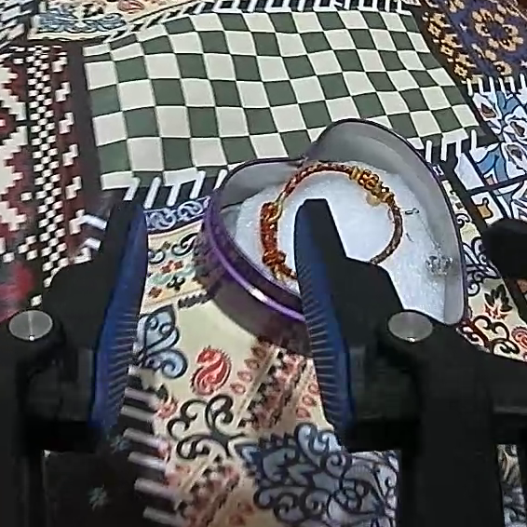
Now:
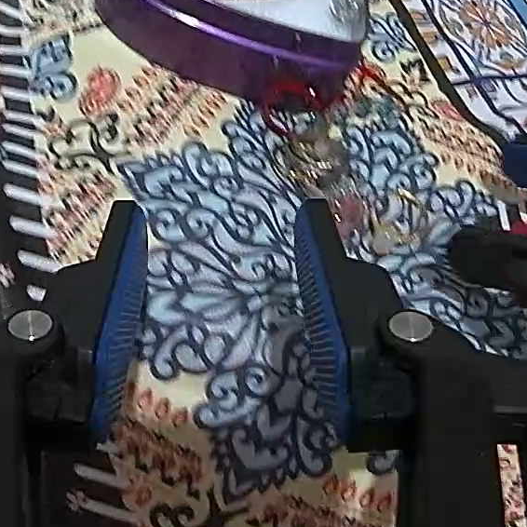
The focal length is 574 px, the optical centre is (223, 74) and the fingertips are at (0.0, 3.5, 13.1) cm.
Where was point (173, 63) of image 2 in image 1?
[281, 341]
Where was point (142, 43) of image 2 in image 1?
[250, 321]
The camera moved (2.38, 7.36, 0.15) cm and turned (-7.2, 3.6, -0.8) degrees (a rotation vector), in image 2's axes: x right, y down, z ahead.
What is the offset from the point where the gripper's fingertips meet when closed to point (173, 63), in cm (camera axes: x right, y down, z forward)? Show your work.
In image 1: (281, 341)
Lens distortion: too large to triangulate
Depth ≈ 19.4 cm
Right of the camera = (x − centre x) × depth ÷ focal length = (173 − 223) × 19.4 ÷ 574 = -1.7 cm
Down from the camera = (y − centre y) × depth ÷ focal length = (63 − 74) × 19.4 ÷ 574 = -0.4 cm
Offset = (right, down, depth) − fingertips = (-1.7, -0.4, 19.4) − (0.0, 3.5, 13.1) = (-1.7, -3.9, 6.3) cm
Between the fingers? no
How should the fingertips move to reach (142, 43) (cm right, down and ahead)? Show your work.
In image 1: (250, 321)
Lens distortion: too large to triangulate
Depth ≈ 19.5 cm
Right of the camera = (x − centre x) × depth ÷ focal length = (142 − 223) × 19.5 ÷ 574 = -2.8 cm
Down from the camera = (y − centre y) × depth ÷ focal length = (43 − 74) × 19.5 ÷ 574 = -1.1 cm
Offset = (right, down, depth) − fingertips = (-2.8, -1.1, 19.5) − (0.0, 3.5, 13.1) = (-2.8, -4.6, 6.4) cm
Between the fingers? no
